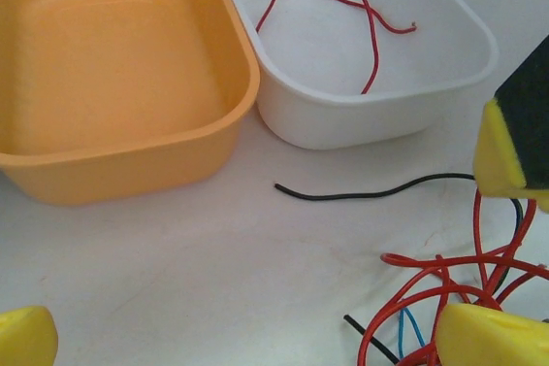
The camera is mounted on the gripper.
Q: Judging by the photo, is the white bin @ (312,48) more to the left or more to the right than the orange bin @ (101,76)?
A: right
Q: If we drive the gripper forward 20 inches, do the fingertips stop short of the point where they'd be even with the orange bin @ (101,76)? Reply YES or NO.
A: NO
